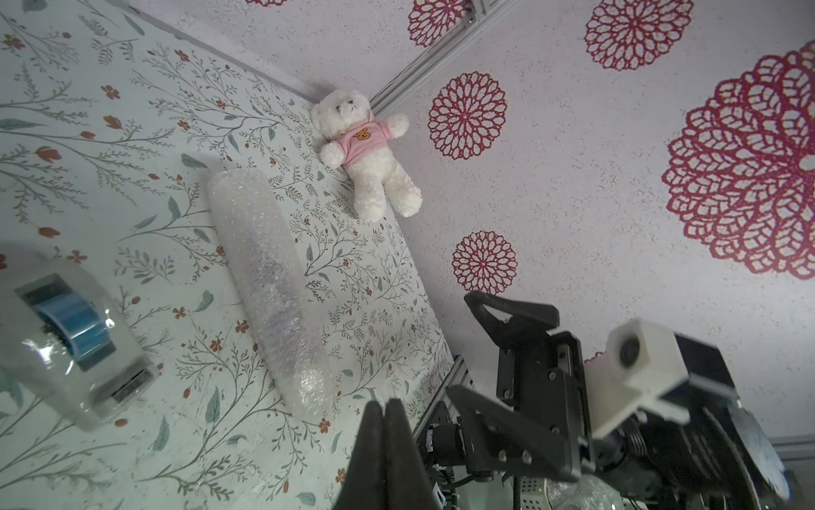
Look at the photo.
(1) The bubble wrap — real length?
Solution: About 11.8in, I think.
